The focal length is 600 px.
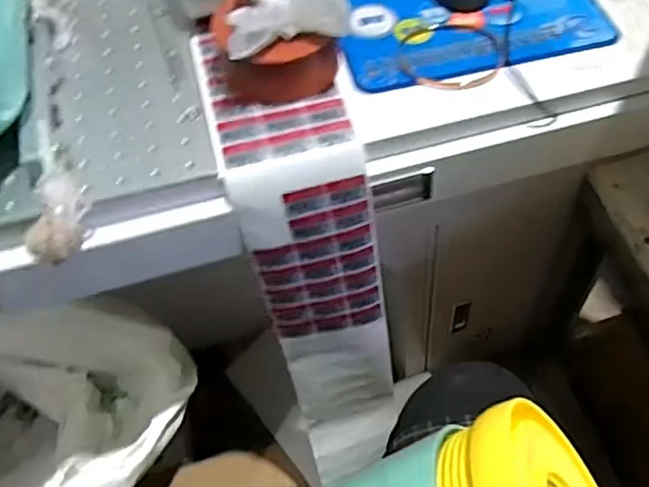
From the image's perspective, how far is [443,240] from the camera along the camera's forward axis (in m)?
0.649

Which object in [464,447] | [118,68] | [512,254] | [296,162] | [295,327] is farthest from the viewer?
[512,254]

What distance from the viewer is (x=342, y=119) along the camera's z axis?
19.91 inches

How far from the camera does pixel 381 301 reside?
60.6 cm

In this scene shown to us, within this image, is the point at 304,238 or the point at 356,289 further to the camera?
the point at 356,289

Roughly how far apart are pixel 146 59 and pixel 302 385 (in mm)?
364

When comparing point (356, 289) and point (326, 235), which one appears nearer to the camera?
point (326, 235)

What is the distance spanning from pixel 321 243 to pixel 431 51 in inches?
7.85

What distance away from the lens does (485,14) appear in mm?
555

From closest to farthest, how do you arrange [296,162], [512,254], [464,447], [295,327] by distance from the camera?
[464,447], [296,162], [295,327], [512,254]

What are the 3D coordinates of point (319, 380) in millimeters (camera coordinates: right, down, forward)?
(-2, 152, 679)

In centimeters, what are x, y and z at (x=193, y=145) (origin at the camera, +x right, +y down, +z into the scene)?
(-9.9, -7.7, 50.0)

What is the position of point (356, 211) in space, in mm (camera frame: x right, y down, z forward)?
(30, -27, 524)

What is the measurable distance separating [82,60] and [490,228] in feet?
1.399

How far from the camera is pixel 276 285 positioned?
57.0 cm

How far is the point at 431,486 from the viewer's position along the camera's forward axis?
0.812 feet

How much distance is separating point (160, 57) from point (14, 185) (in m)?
0.161

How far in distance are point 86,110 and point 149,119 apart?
52 millimetres

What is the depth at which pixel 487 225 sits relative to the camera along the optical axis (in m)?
0.660

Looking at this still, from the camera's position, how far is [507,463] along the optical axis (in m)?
0.240

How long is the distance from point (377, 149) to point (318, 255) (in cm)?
11.2

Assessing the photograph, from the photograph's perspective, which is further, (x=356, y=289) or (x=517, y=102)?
(x=356, y=289)

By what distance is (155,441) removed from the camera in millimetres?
747
